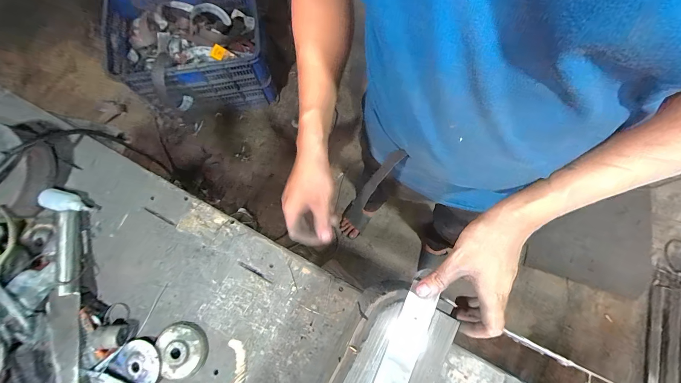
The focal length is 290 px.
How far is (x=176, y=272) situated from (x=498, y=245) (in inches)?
19.19

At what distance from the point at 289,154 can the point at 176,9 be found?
82.2 cm

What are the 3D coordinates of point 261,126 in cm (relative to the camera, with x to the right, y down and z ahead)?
(-41.3, -33.8, 149.2)

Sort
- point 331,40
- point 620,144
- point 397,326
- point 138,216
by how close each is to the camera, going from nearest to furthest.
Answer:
point 620,144 → point 397,326 → point 331,40 → point 138,216

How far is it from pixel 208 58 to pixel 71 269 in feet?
3.336

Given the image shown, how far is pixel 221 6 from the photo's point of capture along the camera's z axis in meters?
1.334

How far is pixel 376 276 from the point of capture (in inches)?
52.94

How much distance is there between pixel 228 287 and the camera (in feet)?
1.579

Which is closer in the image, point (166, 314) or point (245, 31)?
point (166, 314)

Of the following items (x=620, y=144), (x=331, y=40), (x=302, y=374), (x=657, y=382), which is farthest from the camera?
(x=657, y=382)

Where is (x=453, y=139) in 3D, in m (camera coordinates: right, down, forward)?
(0.107, -0.049, 0.272)

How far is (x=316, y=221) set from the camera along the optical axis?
1.351 ft

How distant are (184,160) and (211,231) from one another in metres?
1.093

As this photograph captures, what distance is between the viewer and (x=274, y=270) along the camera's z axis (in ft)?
1.602

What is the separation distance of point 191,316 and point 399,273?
41.04 inches

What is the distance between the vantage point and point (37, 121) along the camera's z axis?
0.529m

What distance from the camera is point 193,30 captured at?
1.268 metres

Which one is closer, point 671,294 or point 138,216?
point 138,216

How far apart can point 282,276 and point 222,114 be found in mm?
1202

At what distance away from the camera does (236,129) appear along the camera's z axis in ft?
4.841

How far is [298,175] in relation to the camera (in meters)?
0.401

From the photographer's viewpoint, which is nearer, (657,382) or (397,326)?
(397,326)

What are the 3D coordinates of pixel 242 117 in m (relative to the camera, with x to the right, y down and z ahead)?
(-0.505, -0.381, 1.476)
